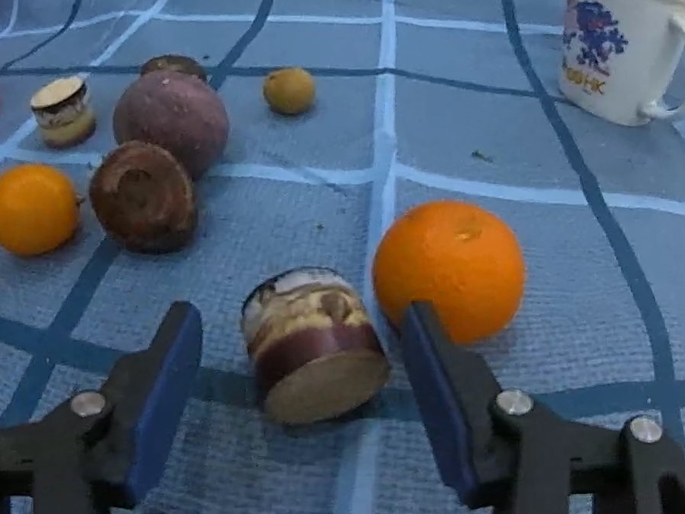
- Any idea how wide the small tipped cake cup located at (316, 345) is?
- About 3.2 centimeters.
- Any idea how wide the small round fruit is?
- About 2.8 centimeters.
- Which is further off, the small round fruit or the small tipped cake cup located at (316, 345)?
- The small round fruit is farther.
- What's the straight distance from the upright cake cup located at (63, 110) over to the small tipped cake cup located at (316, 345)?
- Around 18.9 centimeters.
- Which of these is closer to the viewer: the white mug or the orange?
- The orange is in front.
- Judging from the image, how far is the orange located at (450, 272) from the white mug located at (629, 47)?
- Approximately 20.4 centimeters.
